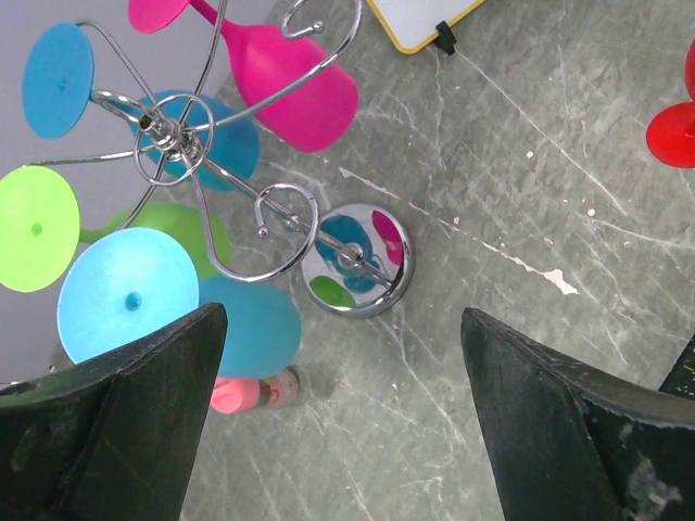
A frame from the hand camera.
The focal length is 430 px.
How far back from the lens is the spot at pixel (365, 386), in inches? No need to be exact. 20 inches from the camera.
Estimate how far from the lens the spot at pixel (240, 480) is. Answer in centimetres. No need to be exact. Maybe 53 centimetres.
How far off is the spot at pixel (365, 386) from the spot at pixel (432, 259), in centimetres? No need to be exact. It comes to 17 centimetres.
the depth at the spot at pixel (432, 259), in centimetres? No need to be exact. 50 centimetres or so.
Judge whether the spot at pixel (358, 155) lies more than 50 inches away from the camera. nope
